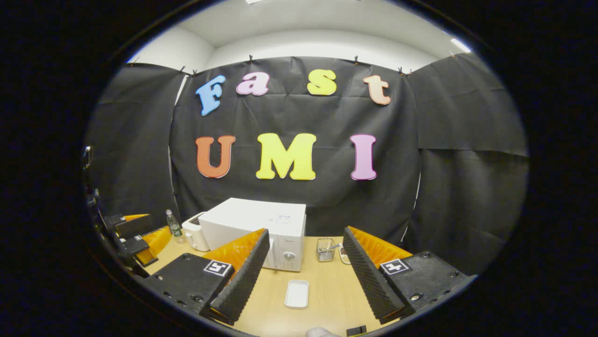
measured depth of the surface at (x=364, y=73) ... 804 mm
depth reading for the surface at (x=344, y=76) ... 819 mm
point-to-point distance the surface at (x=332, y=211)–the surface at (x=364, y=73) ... 1144 mm
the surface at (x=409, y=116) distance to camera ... 782 mm
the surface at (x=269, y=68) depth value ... 815 mm
